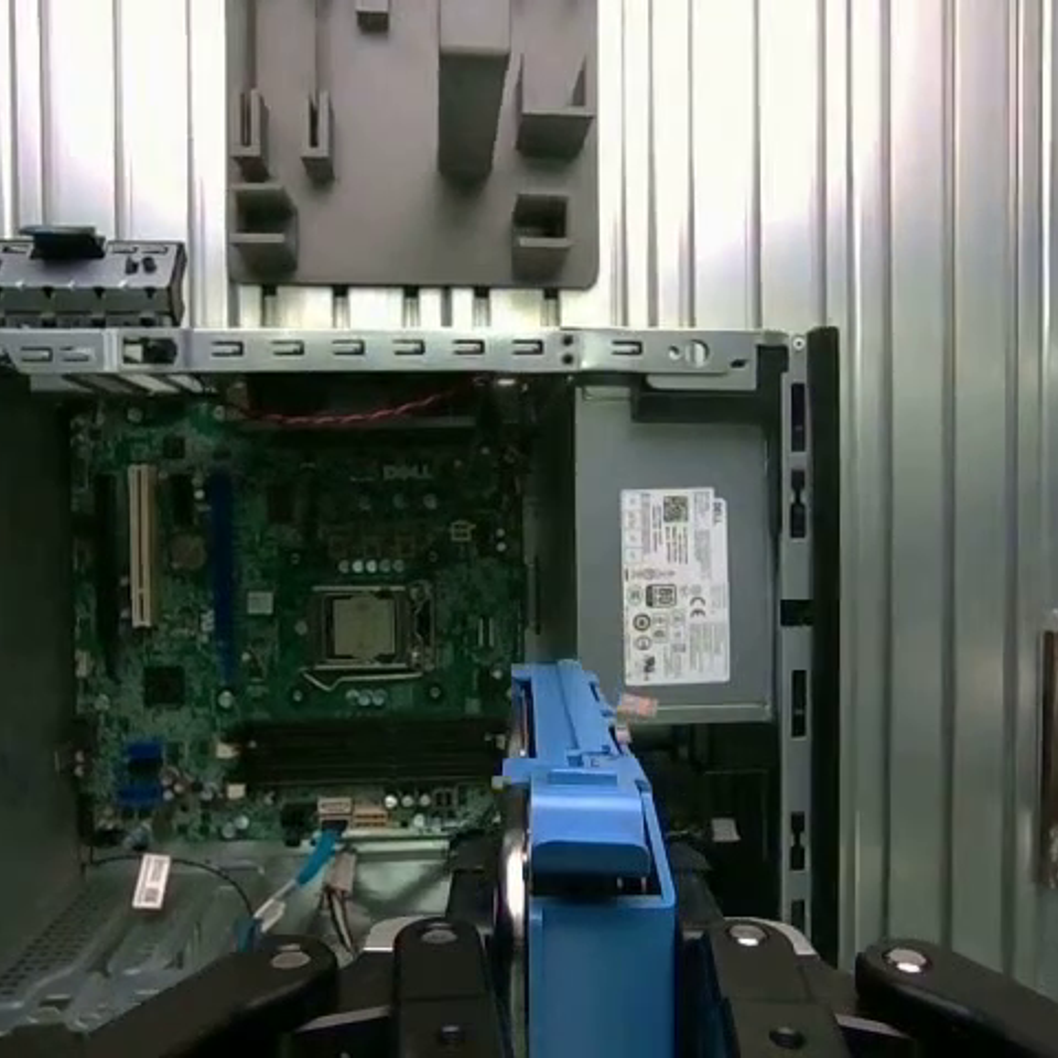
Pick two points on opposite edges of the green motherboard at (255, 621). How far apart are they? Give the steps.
Actual span ~ 24.0 cm
Edge pixels: (76, 621), (523, 621)
Span in pixels = 523 - 76 = 447 px
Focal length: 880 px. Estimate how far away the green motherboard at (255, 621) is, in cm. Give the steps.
Depth = focal length * actual span / span in pixels = 880 * 24.0 / 447 = 47.2 cm
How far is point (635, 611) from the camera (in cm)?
34.5
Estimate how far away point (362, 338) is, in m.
0.319
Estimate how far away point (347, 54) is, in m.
0.477
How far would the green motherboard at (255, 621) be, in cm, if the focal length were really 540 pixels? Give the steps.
Depth = focal length * actual span / span in pixels = 540 * 24.0 / 447 = 29.0 cm
